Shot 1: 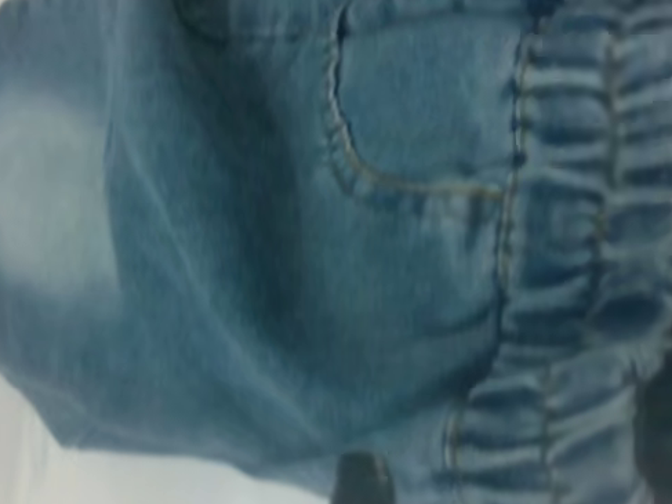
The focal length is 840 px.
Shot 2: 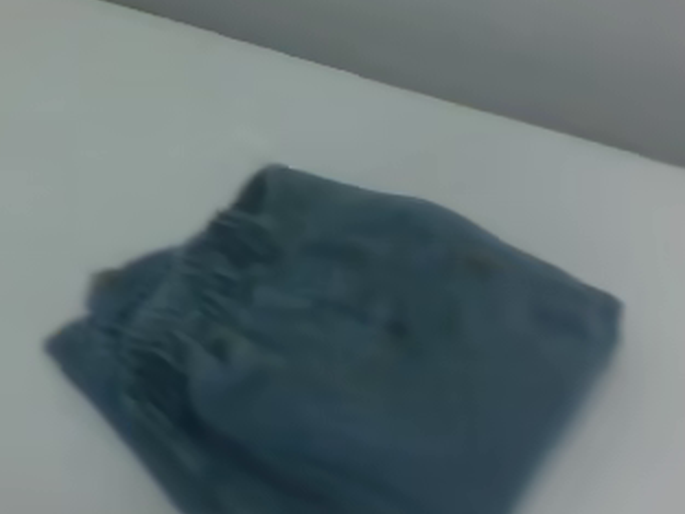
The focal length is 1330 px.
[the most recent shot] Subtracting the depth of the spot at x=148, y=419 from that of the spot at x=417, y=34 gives 38.1 cm.
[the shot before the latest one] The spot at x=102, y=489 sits 43.8 cm from the camera.
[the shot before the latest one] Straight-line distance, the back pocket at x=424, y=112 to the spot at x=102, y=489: 31.2 cm.
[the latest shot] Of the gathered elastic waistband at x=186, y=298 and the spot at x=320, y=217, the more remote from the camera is the spot at x=320, y=217.
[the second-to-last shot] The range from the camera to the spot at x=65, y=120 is 35.9 cm.
